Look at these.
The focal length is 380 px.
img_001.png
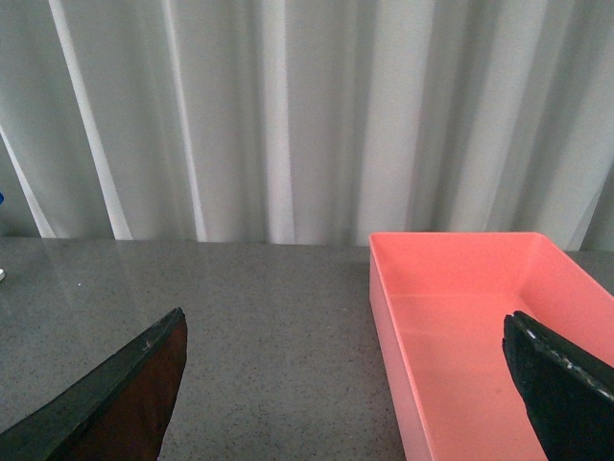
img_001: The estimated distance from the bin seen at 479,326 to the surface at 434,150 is 28.9 cm.
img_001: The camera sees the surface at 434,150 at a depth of 62.9 cm.
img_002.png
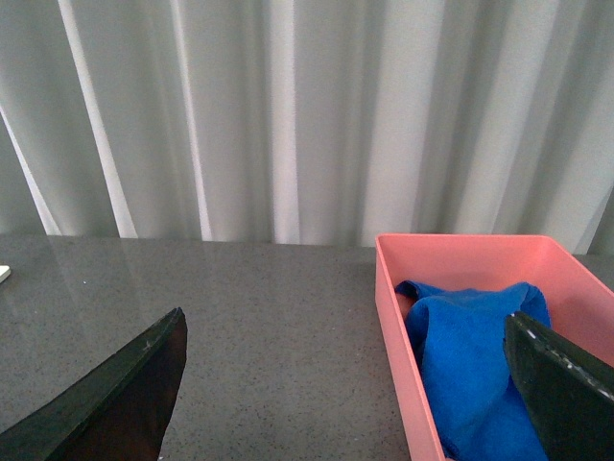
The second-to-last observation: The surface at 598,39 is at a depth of 52.6 cm.
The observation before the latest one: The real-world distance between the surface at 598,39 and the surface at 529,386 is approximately 64.0 cm.
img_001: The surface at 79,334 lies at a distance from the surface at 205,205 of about 28.3 cm.
